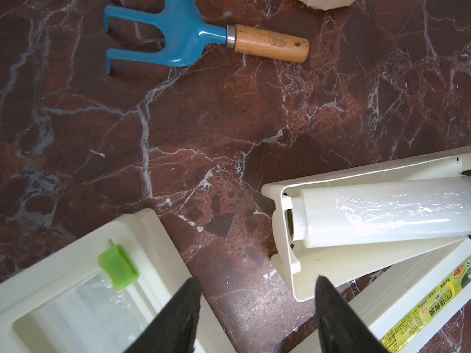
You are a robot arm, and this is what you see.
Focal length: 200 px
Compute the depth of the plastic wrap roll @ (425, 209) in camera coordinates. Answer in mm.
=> 173 mm
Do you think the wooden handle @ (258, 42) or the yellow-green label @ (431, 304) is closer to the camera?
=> the wooden handle
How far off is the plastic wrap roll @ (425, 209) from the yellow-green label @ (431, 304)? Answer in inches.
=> 6.2 in
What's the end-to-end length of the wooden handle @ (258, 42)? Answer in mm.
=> 77 mm
